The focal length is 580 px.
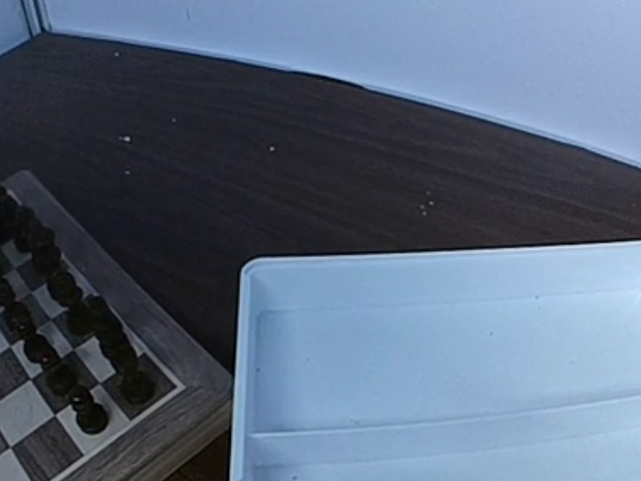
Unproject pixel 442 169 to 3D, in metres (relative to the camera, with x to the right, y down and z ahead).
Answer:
(0.098, -0.058, 0.454)

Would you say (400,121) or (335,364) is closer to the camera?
(335,364)

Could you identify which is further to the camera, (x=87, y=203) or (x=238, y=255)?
(x=87, y=203)

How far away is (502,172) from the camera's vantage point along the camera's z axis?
1.475ft

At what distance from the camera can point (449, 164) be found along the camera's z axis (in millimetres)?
458

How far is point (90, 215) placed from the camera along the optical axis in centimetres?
42.2

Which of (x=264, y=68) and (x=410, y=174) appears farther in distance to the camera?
(x=264, y=68)

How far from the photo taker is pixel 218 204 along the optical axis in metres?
0.425

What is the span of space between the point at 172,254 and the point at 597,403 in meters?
0.284

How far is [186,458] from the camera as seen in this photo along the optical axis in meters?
0.271

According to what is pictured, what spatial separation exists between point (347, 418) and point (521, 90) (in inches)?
14.19

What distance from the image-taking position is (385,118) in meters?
0.513

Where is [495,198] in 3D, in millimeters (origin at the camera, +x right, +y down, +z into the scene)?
(133, -33, 425)

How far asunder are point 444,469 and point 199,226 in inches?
9.42

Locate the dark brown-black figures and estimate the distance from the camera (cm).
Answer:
[68, 296], 30.5 cm

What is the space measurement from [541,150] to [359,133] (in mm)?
161

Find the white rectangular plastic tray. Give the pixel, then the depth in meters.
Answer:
(495, 371), 0.305 meters

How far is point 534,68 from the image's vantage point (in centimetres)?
48.5

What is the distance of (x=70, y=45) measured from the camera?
0.698 m
